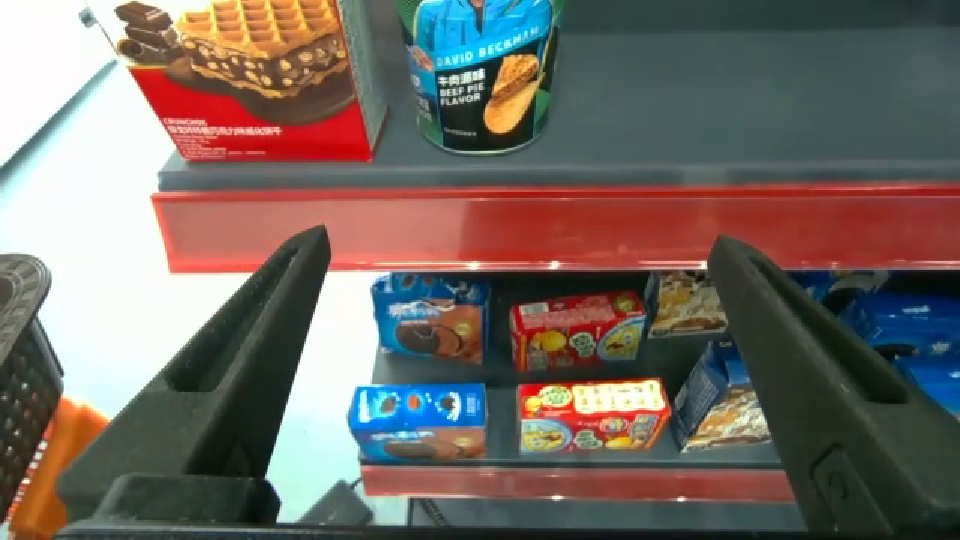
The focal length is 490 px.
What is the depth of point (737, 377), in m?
0.409
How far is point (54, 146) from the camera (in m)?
1.757
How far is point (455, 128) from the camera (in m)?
0.217
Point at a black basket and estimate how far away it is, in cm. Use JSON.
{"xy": [32, 372], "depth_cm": 27.2}
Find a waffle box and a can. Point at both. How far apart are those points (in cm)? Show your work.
Waffle box: at (255, 69), depth ≈ 19.3 cm
Can: at (482, 44), depth ≈ 18.9 cm
Difference in the image plane ≈ 9.0 cm
Depth difference = 19.3 − 18.9 = 0.4 cm
Total distance = √(difference in the image plane² + depth difference²) = √(9.0² + 0.4²) = 9.0 cm
